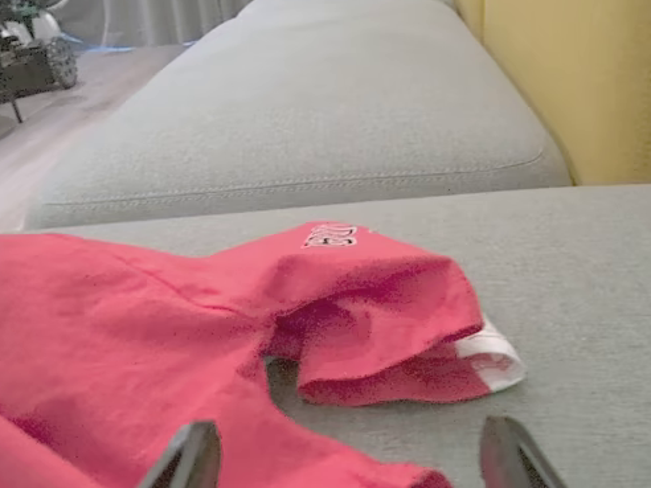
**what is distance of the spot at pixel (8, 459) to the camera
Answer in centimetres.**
20.5

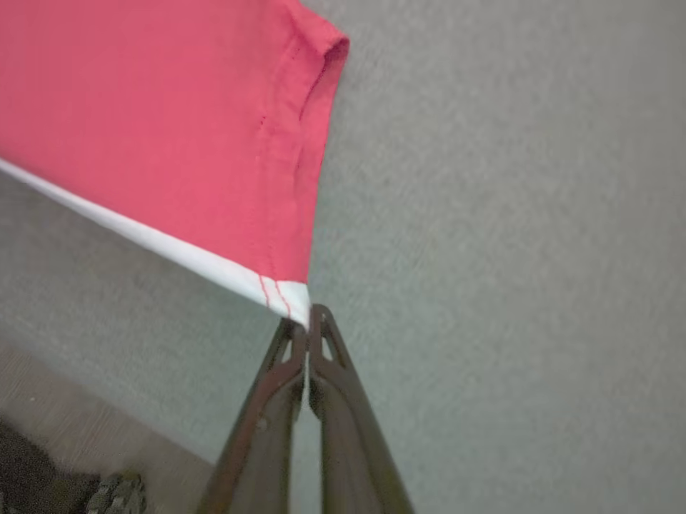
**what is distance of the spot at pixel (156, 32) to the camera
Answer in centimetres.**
16.0

